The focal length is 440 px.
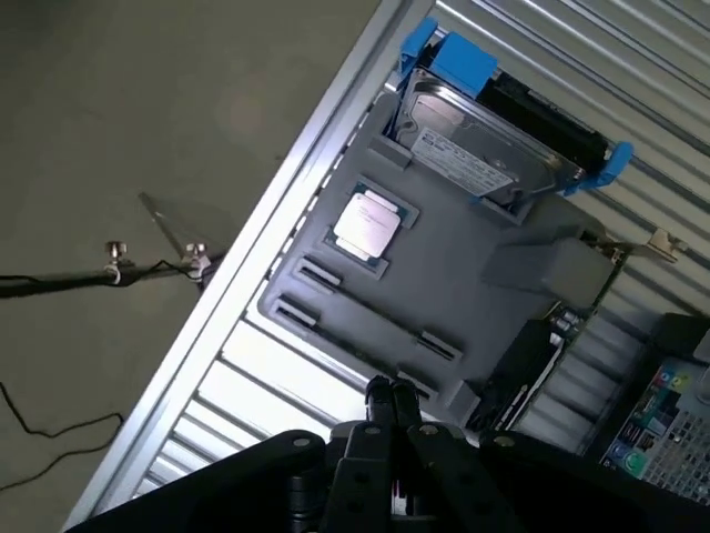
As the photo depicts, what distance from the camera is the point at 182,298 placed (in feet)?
4.08

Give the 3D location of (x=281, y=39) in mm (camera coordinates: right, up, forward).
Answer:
(-207, 656, 1226)

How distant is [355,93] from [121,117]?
1125mm

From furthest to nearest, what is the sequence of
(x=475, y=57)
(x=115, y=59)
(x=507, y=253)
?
(x=115, y=59), (x=507, y=253), (x=475, y=57)

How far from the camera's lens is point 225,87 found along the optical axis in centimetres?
122.7

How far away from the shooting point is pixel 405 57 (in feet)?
0.67

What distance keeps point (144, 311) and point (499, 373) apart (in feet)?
3.83

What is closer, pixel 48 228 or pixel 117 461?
pixel 117 461

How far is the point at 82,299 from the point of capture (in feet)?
4.10

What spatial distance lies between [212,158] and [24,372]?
2.721ft

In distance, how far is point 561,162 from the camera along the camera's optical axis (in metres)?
0.21

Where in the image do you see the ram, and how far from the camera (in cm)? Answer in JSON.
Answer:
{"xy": [531, 366], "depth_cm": 28.4}

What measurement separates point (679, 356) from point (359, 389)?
0.25 metres

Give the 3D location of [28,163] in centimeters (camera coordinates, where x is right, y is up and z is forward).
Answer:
(-92.8, 30.6, 122.8)

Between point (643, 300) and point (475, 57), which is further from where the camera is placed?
point (643, 300)

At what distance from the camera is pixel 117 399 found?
4.095 ft

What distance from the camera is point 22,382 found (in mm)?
1256

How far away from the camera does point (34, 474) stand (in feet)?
4.12
